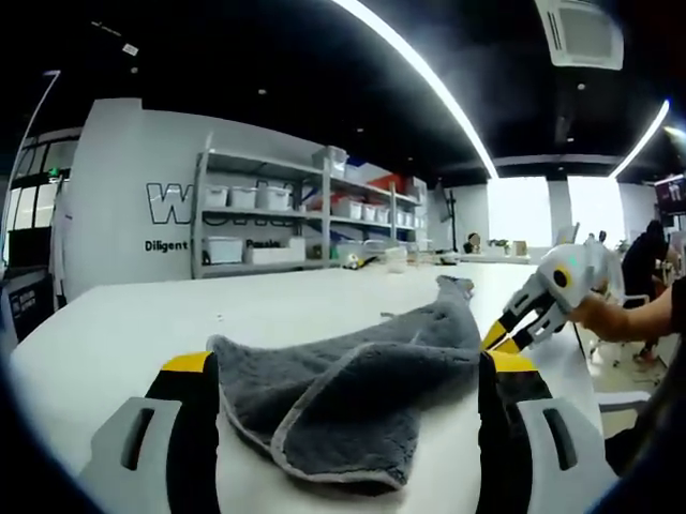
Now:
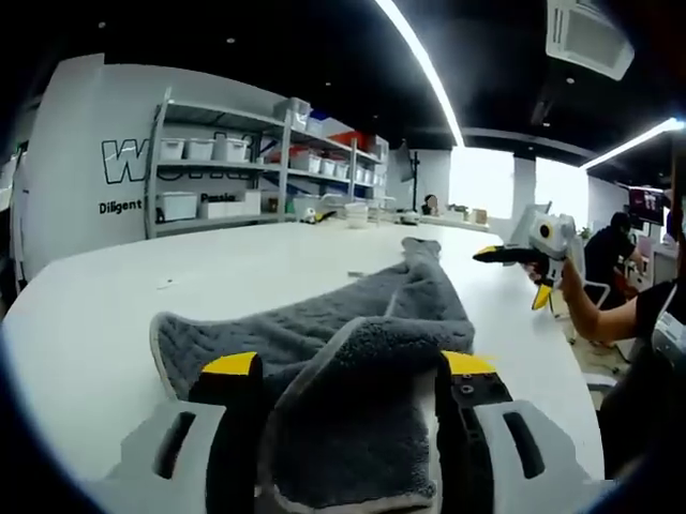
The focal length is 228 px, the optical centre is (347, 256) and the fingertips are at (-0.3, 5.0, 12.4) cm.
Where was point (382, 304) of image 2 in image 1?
[406, 339]
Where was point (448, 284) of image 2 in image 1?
[471, 319]
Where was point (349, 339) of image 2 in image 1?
[357, 355]
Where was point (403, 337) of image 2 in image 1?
[403, 357]
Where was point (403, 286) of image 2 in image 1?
[428, 323]
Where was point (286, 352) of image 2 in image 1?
[314, 373]
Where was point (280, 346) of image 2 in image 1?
[310, 369]
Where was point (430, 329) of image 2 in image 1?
[431, 353]
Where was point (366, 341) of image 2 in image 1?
[370, 357]
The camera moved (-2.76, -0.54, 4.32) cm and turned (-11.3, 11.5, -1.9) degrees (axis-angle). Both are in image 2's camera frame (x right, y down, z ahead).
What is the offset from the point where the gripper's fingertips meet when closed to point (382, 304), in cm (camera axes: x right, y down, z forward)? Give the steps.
In image 1: (406, 339)
Lens distortion: too large to triangulate
Depth by eye ≈ 29.0 cm
Right of the camera ≈ 4.5 cm
Down from the camera ≈ 6.3 cm
Offset = (right, down, depth) − fingertips = (4.5, 6.3, 29.0) − (-0.3, 5.0, 12.4) = (4.8, 1.3, 16.6) cm
Between the fingers? no
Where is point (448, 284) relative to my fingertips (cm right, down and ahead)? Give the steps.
In image 1: (471, 319)
Lens distortion: too large to triangulate
Depth by eye ≈ 30.4 cm
Right of the camera ≈ 14.5 cm
Down from the camera ≈ 4.1 cm
Offset = (right, down, depth) − fingertips = (14.5, 4.1, 30.4) − (-0.3, 5.0, 12.4) = (14.8, -0.9, 18.0) cm
Between the fingers? no
